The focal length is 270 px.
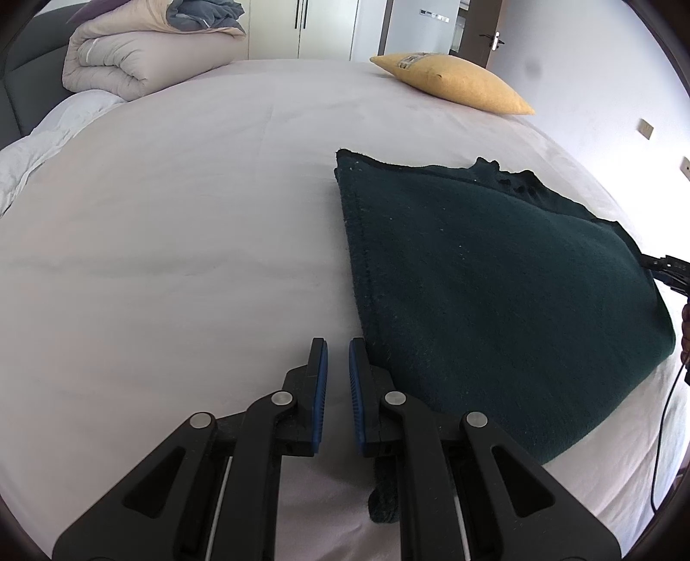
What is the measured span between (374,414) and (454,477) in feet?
0.11

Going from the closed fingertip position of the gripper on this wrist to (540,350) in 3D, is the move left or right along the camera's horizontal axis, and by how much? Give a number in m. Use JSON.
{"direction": "right", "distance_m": 0.137}

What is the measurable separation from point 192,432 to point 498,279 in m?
0.20

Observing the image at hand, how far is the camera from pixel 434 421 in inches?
2.74

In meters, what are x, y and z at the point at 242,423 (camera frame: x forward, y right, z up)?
(0.066, -0.028, -0.040)

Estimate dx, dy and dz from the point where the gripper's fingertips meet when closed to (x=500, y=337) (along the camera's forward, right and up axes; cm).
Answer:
(1.9, 10.4, 0.1)

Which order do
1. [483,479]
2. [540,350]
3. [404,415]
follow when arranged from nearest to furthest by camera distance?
[483,479] → [404,415] → [540,350]

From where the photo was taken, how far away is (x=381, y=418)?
0.08 meters

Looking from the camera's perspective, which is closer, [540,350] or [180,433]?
[180,433]

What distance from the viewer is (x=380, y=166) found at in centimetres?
23.2

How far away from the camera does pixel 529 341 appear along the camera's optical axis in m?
0.15

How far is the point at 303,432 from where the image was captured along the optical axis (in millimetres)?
72

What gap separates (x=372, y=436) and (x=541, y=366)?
14.2 cm

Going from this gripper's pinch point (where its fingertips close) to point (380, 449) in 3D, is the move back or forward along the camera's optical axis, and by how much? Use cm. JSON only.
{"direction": "back", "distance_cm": 6.2}

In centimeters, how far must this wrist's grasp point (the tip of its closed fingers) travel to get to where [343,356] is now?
2.0

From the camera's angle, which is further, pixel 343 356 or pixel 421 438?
pixel 343 356

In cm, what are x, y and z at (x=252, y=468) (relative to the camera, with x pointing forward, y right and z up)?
(5.1, -2.1, -4.5)

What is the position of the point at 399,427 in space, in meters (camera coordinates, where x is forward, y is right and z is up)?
(0.072, 0.018, -0.044)

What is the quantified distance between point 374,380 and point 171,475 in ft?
0.26

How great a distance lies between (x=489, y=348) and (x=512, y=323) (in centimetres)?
2.9

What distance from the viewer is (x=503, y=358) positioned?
0.462 ft

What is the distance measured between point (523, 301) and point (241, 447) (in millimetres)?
191

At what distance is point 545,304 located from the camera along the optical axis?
6.22 inches

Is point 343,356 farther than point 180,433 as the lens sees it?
Yes

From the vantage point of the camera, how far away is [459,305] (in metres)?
0.16

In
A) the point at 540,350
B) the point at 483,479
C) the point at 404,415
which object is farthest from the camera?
the point at 540,350

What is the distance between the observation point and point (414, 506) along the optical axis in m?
0.04
